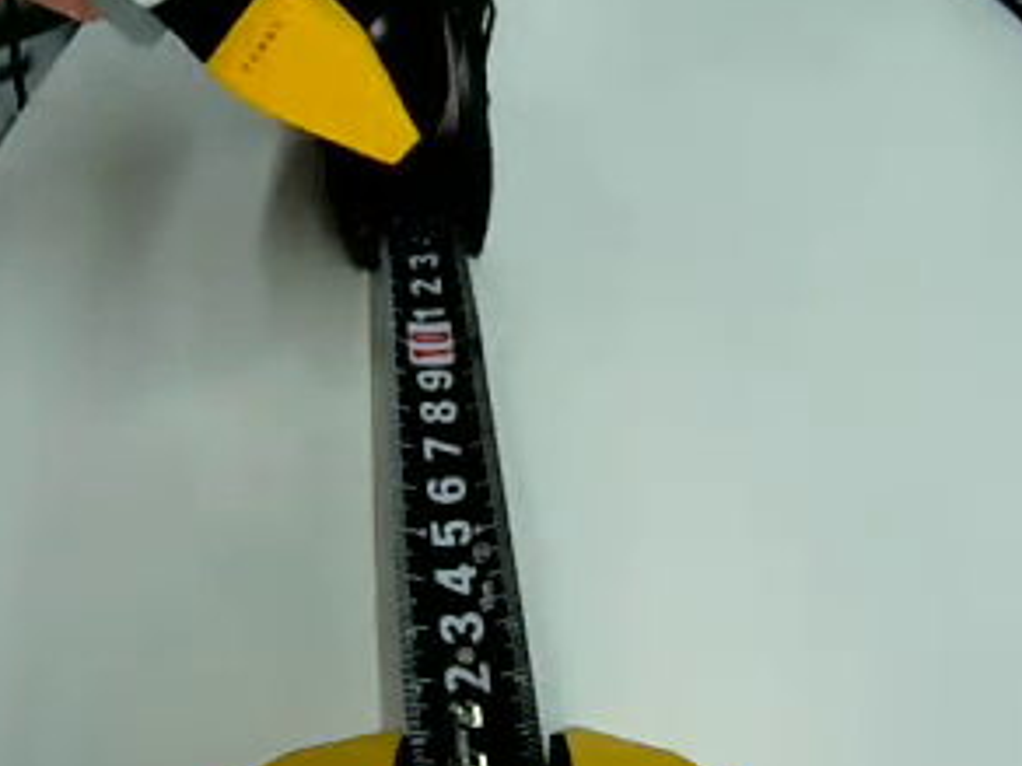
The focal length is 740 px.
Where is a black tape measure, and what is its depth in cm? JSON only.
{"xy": [467, 680], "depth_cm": 11.9}
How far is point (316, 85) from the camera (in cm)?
15.5
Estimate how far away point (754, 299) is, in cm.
19.6
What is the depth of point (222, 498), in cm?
16.4
